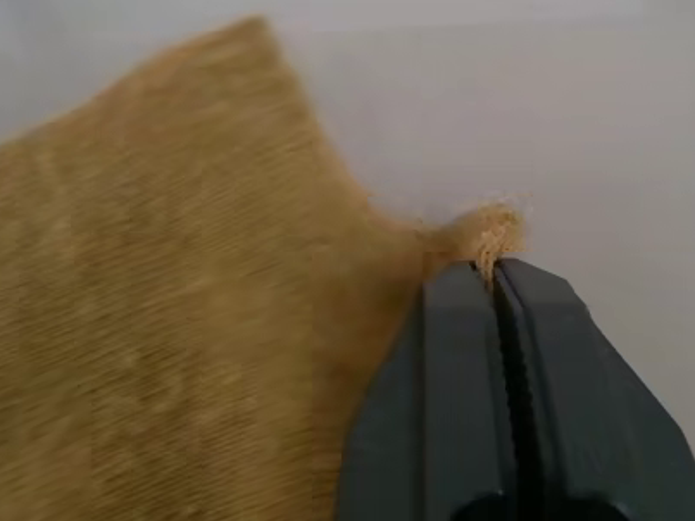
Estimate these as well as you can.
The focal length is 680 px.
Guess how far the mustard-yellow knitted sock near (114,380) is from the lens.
The mustard-yellow knitted sock near (114,380) has a depth from the camera of 94 mm.
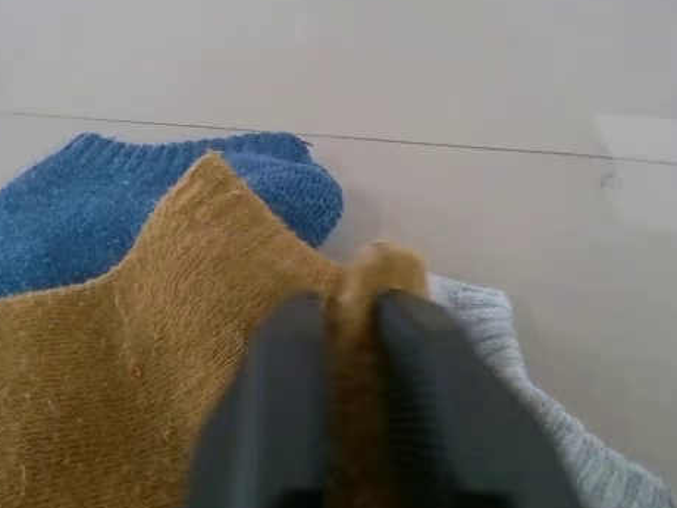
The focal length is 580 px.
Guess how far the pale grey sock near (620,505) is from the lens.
The pale grey sock near (620,505) has a depth from the camera of 105 mm.
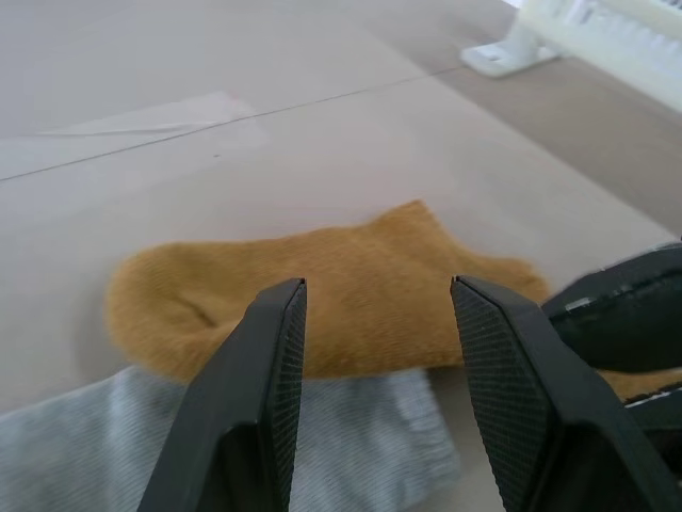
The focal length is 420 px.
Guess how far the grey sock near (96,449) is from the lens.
The grey sock near (96,449) has a depth from the camera of 120 mm.
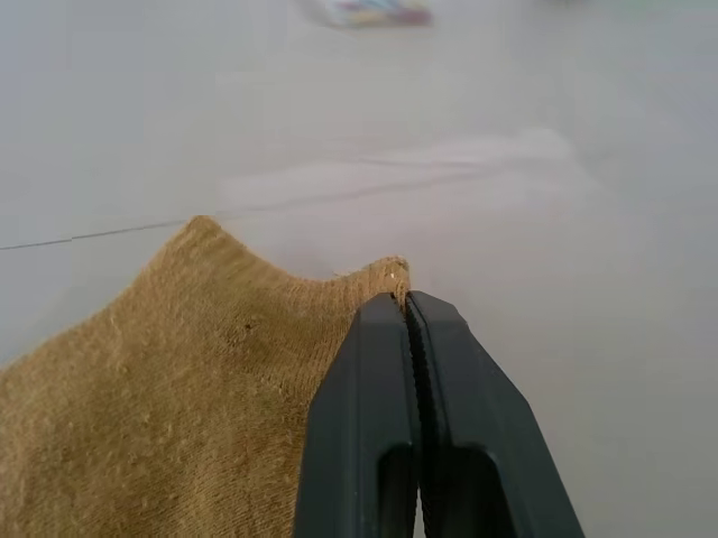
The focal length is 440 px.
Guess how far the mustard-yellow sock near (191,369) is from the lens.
The mustard-yellow sock near (191,369) has a depth from the camera of 101 mm.
